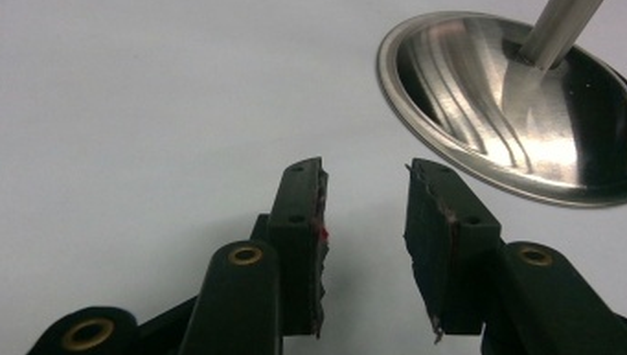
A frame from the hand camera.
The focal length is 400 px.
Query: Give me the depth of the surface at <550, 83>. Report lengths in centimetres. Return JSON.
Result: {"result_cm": 19.8}
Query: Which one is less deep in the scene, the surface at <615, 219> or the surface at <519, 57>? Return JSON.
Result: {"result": "surface at <615, 219>"}
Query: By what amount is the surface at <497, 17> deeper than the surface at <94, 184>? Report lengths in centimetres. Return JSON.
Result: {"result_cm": 10.1}
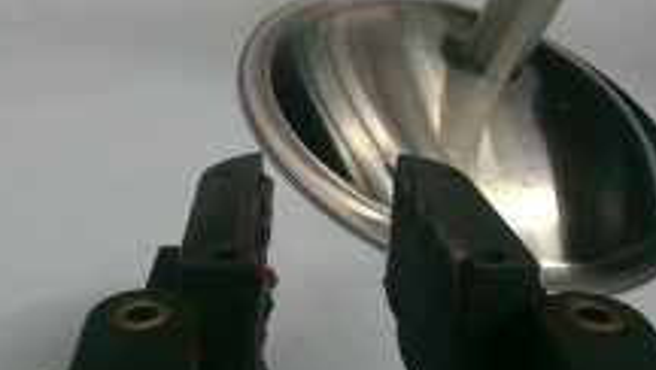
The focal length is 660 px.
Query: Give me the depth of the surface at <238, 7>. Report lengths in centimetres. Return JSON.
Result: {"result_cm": 23.5}
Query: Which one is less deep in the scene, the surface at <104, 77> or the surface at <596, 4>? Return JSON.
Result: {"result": "surface at <104, 77>"}
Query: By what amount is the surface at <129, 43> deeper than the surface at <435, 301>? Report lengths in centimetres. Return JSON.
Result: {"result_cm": 11.9}
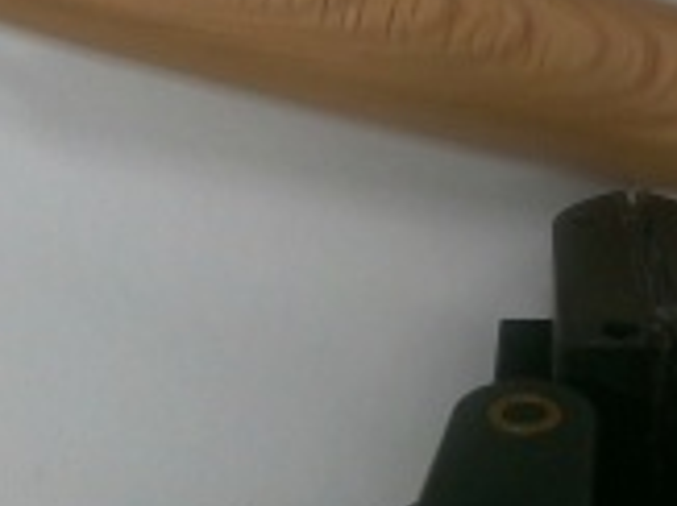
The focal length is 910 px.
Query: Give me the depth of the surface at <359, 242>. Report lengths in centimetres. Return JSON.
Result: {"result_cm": 11.7}
